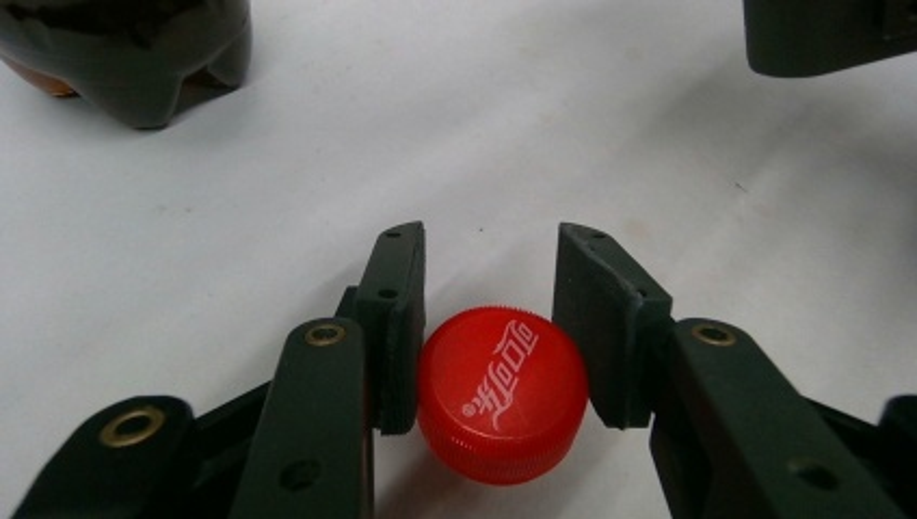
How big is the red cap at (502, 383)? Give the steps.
True size: about 3.0 cm
Edges: (499, 483), (506, 308)
Size in pixels = sqrt((506 - 499)^2 + (483 - 308)^2) = 175 px
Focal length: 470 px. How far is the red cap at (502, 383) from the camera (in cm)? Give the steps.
Distance = focal length * true size / size in pixels = 470 * 3.0 / 175 = 8.1 cm
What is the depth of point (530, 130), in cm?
15.4
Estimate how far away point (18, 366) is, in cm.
9.6
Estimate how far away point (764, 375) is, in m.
0.06
